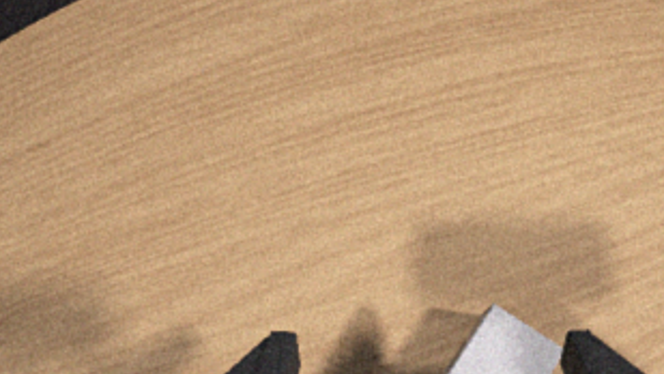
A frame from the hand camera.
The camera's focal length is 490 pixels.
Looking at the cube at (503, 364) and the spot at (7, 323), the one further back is the spot at (7, 323).
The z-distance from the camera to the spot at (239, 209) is 21.6 cm.
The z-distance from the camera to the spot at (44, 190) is 24.0 cm.
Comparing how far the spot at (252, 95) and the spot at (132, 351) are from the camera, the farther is the spot at (252, 95).
